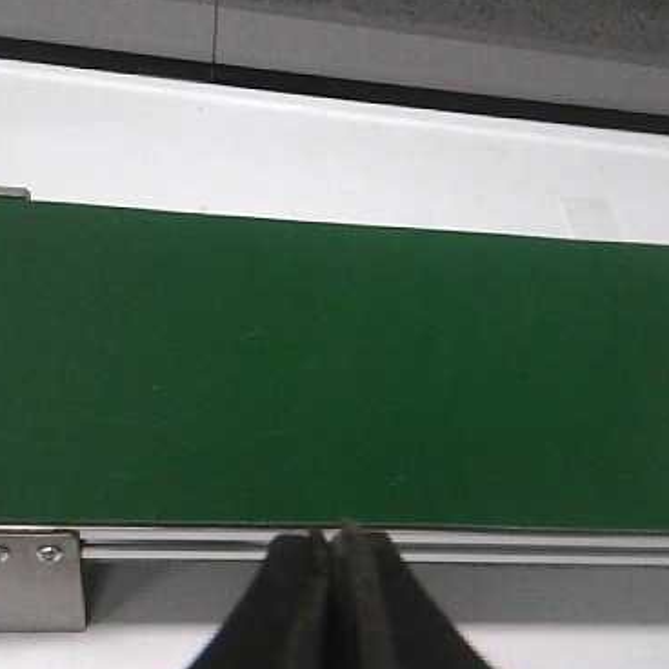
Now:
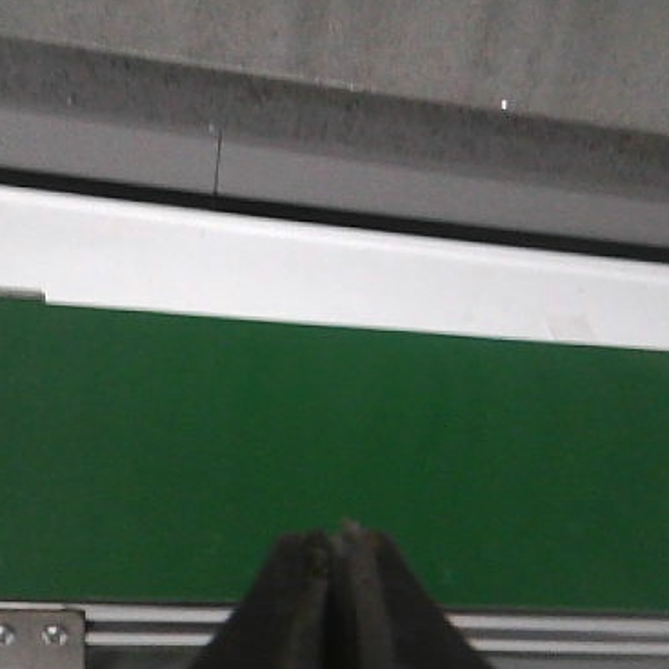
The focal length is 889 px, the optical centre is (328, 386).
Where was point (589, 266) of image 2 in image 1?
[611, 141]
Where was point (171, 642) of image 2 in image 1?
[167, 556]
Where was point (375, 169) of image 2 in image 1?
[384, 36]
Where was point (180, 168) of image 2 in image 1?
[175, 35]
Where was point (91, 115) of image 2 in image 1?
out of view
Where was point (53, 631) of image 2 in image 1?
[48, 551]
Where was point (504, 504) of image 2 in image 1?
[502, 417]
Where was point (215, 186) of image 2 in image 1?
[213, 55]
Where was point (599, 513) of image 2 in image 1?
[599, 426]
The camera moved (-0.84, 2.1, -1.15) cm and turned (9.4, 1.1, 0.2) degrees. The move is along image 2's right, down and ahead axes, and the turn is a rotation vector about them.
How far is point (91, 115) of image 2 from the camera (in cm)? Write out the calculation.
In image 1: out of view, so can't triangulate
Depth by eye ≈ 54.5 cm
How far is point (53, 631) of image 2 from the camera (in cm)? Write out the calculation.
In image 1: (48, 551)
Lens distortion: small
Corrected for the turn = (48, 551) rotated by (-9.4, -1.1, -0.2) degrees = (17, 711)
Shift in y = 711 - 631 = 80 px
Pixels from centre = 711 - 386 = 325 px
Depth = (focal length × move down - pixels from centre × move ahead) / shift = (889 × 2.1 - 325 × (-1.15)) / 80 = (1866.9 - (-373.75)) / 80 = 2240.65 / 80 = 28.0 cm
